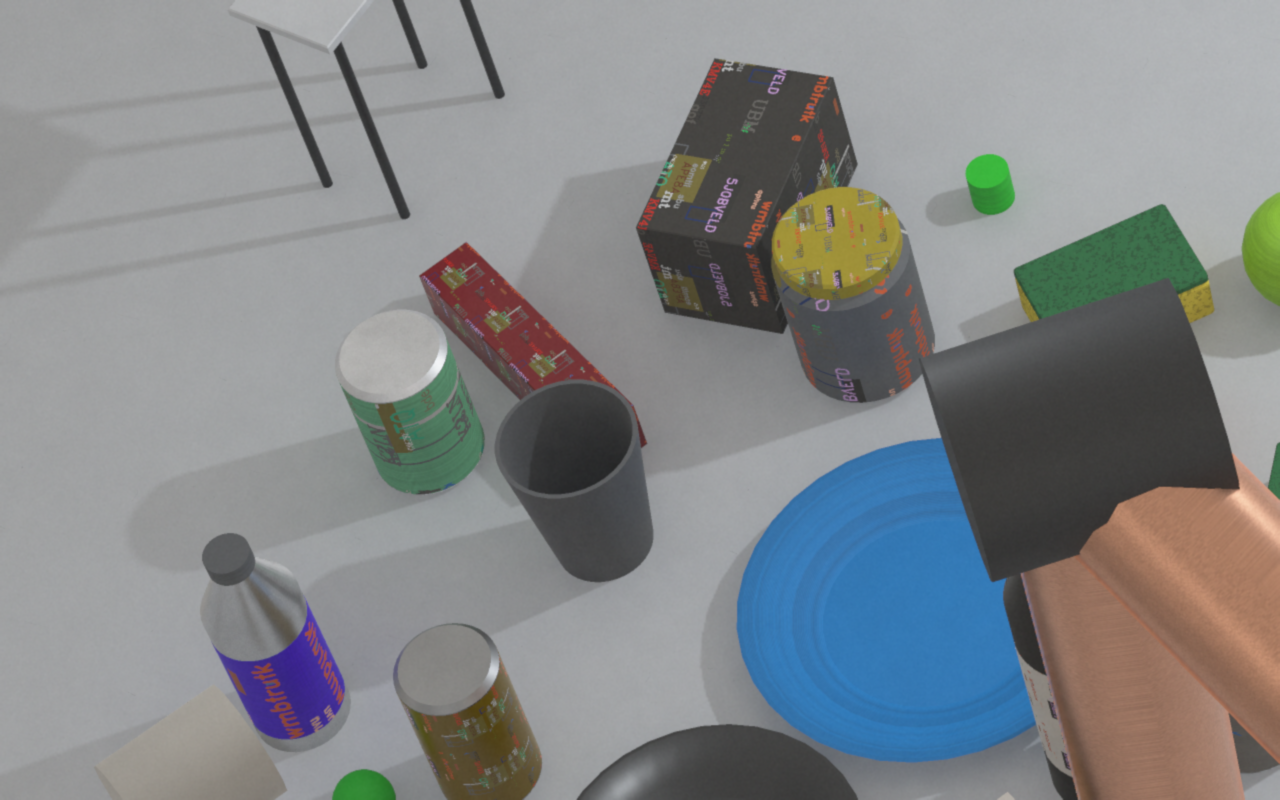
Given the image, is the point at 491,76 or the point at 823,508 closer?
the point at 823,508

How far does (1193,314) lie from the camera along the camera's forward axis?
10.201ft

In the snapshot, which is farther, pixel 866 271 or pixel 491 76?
pixel 491 76

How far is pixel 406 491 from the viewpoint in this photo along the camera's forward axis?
3.163m

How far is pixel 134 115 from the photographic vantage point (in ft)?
11.232

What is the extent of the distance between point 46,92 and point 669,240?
1.815 feet

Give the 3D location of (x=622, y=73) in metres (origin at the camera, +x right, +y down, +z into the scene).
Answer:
(-0.012, -0.225, 3.349)

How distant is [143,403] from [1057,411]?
3.946ft

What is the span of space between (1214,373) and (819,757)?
1.218 feet

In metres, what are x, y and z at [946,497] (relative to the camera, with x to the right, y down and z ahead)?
(0.193, 0.061, 3.065)

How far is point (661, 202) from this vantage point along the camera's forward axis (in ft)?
10.334

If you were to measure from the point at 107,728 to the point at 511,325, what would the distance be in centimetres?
37.0

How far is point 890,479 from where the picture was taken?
121.06 inches

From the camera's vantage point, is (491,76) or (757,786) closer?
(757,786)

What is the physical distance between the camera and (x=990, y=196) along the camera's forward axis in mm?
3189

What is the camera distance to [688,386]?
10.412 ft

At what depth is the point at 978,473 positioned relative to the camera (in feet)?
7.146

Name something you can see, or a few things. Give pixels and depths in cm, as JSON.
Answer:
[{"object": "can", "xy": [467, 714], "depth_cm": 291.7}]
